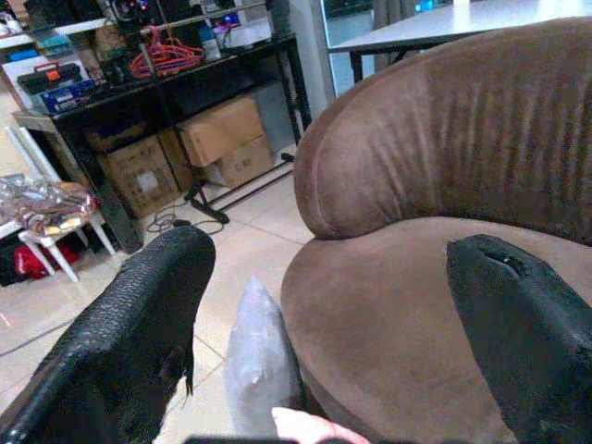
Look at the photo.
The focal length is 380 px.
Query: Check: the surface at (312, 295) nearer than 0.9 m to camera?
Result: Yes
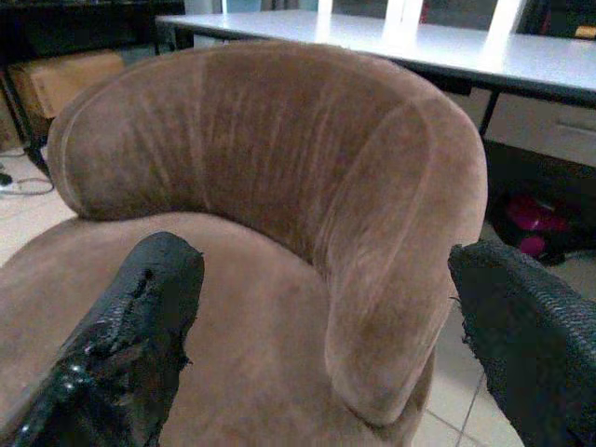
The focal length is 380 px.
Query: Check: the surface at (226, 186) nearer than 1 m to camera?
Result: Yes
